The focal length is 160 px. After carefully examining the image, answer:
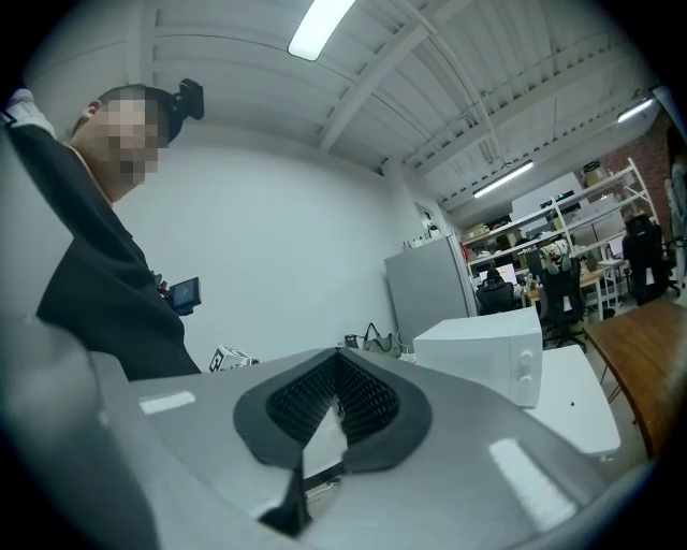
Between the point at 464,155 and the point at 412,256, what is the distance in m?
2.157

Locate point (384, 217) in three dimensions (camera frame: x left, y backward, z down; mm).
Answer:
(-438, -1612, -543)

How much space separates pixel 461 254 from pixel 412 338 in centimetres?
63.6

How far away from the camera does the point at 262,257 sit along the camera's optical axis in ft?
2.805

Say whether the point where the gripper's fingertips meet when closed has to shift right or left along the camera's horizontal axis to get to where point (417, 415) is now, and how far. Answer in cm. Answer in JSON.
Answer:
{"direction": "right", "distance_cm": 3.8}

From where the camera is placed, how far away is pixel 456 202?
2846mm

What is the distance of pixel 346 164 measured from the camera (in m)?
1.541

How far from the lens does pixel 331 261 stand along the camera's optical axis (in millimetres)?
1098

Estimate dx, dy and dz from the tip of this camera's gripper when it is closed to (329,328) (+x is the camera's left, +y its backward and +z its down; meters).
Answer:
(0.074, -0.842, 0.297)

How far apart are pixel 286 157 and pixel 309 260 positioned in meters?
0.910

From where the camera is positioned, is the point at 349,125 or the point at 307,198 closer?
the point at 307,198

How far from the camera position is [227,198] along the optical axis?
814 mm

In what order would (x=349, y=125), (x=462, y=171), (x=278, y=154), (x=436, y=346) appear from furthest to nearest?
(x=462, y=171) → (x=349, y=125) → (x=278, y=154) → (x=436, y=346)

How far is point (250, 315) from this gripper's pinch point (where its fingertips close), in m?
0.797

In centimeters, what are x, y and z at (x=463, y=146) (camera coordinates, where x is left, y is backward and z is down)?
(-149.8, -144.9, -153.2)

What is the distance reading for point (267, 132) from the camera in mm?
1115

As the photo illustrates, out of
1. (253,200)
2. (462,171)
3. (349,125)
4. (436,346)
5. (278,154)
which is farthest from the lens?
(462,171)

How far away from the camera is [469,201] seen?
280.8cm

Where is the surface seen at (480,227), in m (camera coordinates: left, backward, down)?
(-2.510, -2.395, -0.781)

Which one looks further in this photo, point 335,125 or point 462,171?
point 462,171

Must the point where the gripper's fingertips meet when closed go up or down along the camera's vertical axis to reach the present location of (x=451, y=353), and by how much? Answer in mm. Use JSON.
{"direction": "down", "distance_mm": 228}

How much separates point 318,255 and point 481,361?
0.977m

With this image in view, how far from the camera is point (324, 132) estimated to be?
1.263m

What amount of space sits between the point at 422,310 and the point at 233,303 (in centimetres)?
110.6

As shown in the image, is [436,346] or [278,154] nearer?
[436,346]

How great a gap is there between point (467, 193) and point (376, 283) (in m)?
3.100

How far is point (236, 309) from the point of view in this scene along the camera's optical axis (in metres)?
0.709
